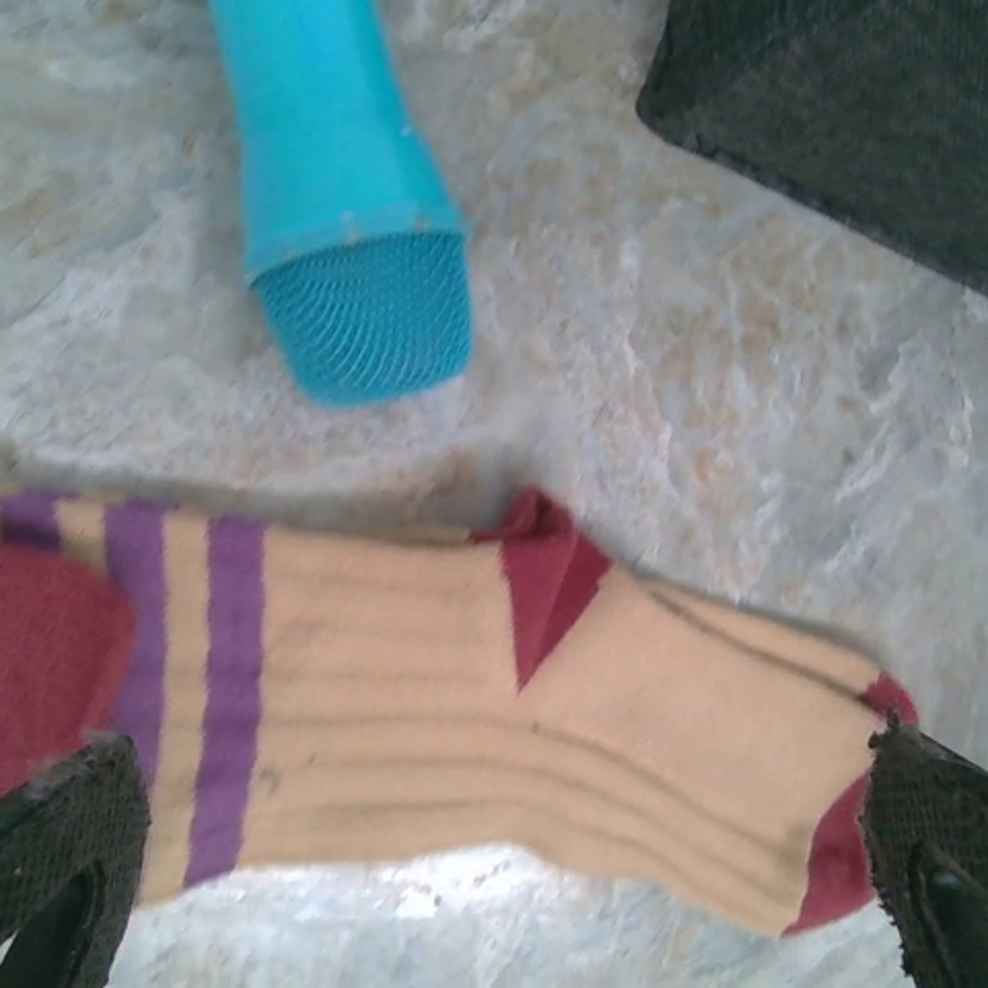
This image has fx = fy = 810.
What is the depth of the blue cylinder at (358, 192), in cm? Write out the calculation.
Physical size ~ 4.1 cm
Edge pixels: (242, 208), (444, 181)
Size in pixels = sqrt((444 - 242)**2 + (208 - 181)**2) = 204 px
Depth = focal length * physical size / size in pixels = 810 * 4.1 / 204 = 16.3 cm
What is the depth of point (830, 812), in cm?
25.4
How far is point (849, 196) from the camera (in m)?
0.235
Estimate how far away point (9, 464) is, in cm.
17.7
